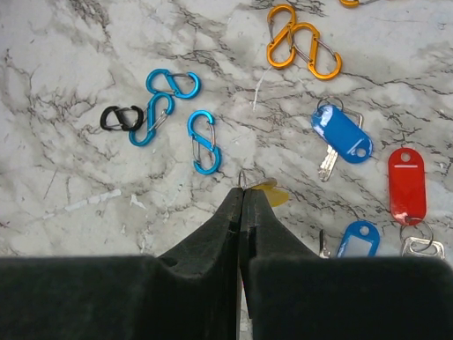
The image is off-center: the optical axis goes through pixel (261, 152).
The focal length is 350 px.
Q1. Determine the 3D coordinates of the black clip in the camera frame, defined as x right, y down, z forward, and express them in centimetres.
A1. [-12.1, -2.9, 29.8]

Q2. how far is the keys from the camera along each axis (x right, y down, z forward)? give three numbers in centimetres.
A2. [5.3, -1.2, 23.4]

